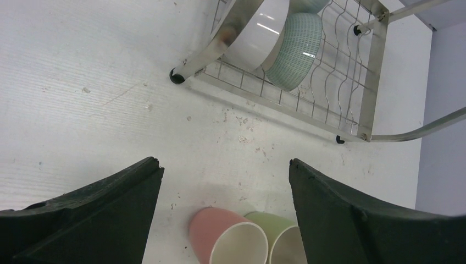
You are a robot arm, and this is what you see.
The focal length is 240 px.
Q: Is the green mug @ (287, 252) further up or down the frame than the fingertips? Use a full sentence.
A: The green mug @ (287, 252) is further down in the frame.
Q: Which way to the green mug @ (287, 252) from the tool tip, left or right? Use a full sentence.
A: To reach the green mug @ (287, 252), the hand has to go right.
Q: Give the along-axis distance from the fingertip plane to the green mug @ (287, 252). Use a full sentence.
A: Counting only the direction the gripper points, the green mug @ (287, 252) is ahead of the jaw tips by 0.010 m.
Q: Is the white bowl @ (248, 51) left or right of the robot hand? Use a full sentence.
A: For alignment with the white bowl @ (248, 51), the direction of travel is right.
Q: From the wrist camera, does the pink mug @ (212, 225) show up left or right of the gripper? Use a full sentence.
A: To reach the pink mug @ (212, 225), the hand has to go left.
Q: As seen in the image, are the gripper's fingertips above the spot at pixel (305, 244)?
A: Yes.
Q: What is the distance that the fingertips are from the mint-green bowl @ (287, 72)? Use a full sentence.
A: The distance from the fingertips to the mint-green bowl @ (287, 72) is 0.208 m.
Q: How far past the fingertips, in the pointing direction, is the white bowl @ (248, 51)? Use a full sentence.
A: Looking down the gripper's axis, the fingertips are behind the white bowl @ (248, 51) by 0.167 m.
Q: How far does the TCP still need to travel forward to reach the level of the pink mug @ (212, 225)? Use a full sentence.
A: Along the tool axis, the pink mug @ (212, 225) sits beyond the tool tip by 0.018 m.
